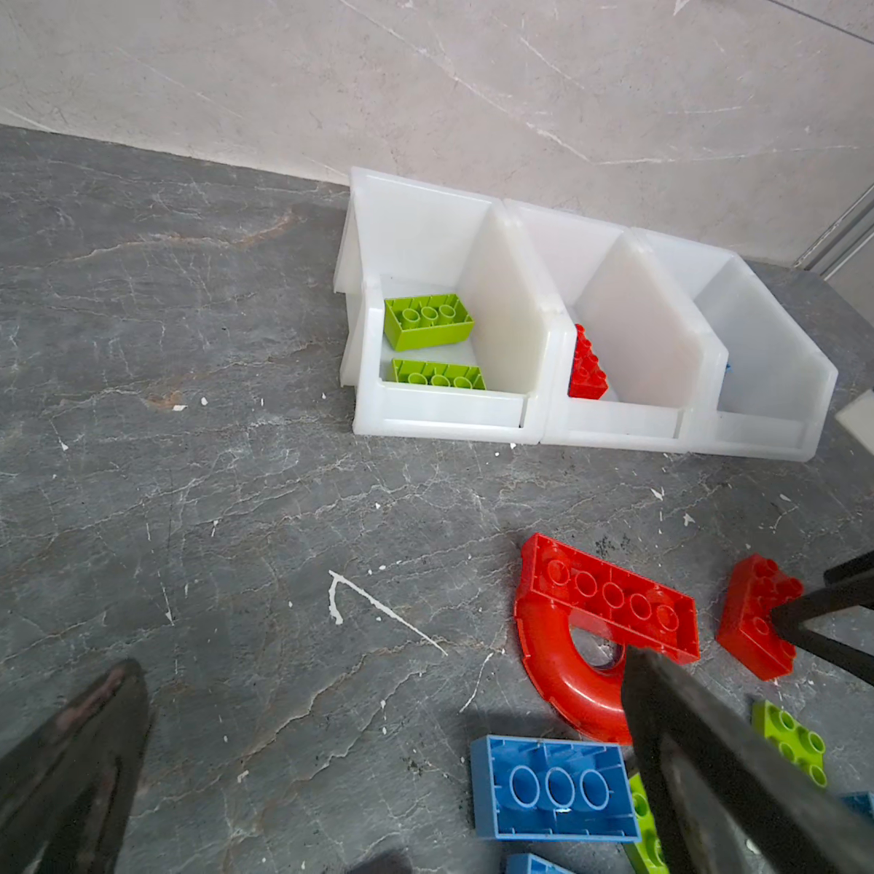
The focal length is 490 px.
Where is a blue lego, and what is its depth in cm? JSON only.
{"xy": [550, 790], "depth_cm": 20.8}
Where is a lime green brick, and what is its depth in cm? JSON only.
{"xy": [794, 738], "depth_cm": 25.5}
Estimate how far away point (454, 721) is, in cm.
22.6
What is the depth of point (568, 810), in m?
0.20
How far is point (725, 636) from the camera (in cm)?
28.7
